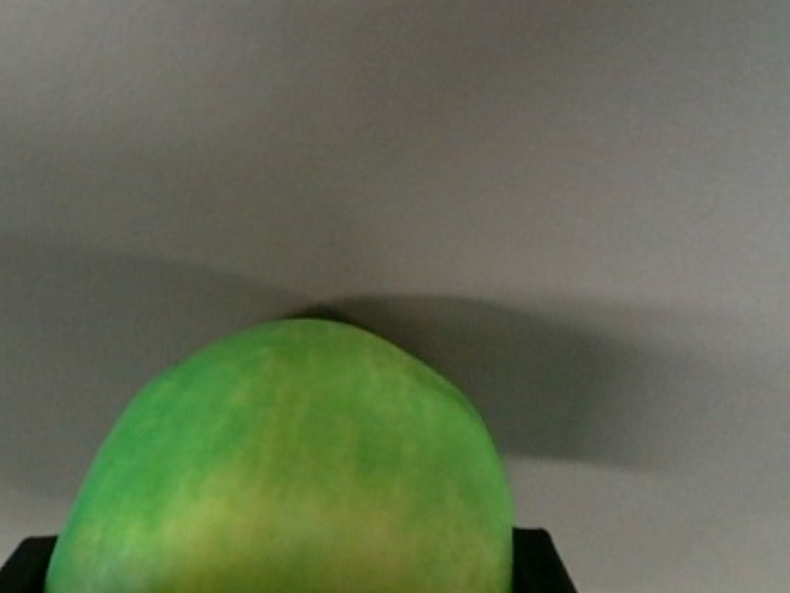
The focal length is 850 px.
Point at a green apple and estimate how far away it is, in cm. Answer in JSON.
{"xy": [281, 574], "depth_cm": 11.2}
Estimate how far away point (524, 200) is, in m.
0.141
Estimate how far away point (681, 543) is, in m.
0.181
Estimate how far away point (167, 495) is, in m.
0.119
